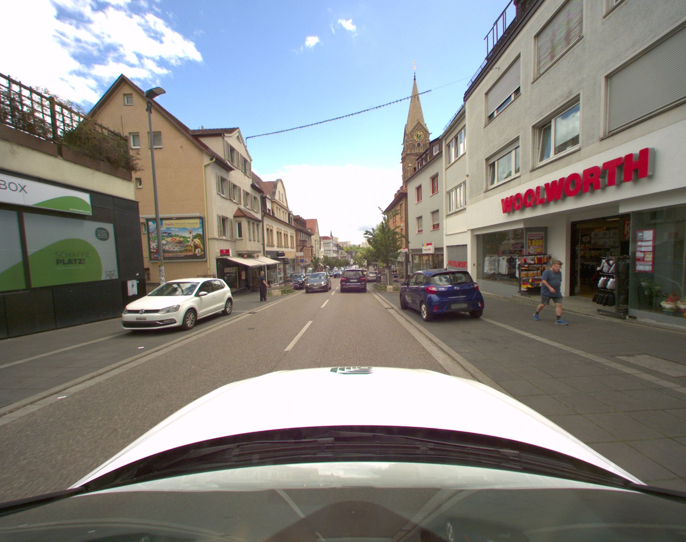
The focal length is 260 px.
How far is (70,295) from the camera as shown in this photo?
26.4ft

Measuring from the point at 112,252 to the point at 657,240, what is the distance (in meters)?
16.4

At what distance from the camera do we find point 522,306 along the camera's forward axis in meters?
8.55

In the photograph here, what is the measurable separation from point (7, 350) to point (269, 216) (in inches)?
966

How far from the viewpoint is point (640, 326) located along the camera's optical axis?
5.38 meters

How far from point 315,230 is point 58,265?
232ft

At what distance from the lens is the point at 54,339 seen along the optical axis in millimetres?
6515

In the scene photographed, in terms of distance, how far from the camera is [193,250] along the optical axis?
17017mm

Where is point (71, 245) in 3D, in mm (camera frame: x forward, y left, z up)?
(8166, 8801, 764)

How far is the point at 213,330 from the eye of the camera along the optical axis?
7263 millimetres

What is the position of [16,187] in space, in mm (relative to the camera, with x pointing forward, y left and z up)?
(6725, 8678, 2118)

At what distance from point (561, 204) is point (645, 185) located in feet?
7.08

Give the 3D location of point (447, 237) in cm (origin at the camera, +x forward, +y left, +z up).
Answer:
(1751, -678, 216)

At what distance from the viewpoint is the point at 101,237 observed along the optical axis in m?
9.18

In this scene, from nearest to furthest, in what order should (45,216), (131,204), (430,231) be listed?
(45,216) < (131,204) < (430,231)

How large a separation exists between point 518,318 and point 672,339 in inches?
104

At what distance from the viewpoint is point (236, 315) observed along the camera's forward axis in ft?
32.0

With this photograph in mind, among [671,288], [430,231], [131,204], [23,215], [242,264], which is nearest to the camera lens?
[671,288]

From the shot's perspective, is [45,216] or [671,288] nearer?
[671,288]

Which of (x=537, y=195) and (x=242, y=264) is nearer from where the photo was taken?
(x=537, y=195)

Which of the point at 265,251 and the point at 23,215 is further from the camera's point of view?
the point at 265,251

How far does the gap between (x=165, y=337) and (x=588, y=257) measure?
1545 centimetres

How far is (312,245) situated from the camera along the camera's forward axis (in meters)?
71.6
